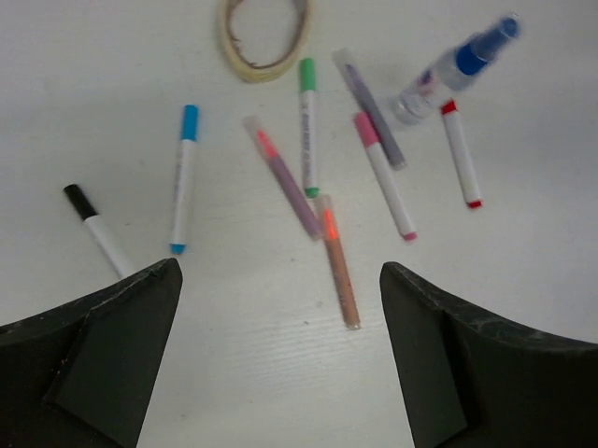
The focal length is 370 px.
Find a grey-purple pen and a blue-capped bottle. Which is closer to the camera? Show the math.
Grey-purple pen: at (252, 123), depth ≈ 31.9 cm
Blue-capped bottle: at (455, 70), depth ≈ 25.6 cm
Comparison: 25.6 < 31.9
Closer to the camera: blue-capped bottle
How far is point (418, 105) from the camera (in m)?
0.309
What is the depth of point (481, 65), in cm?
24.4
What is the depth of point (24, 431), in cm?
6.9
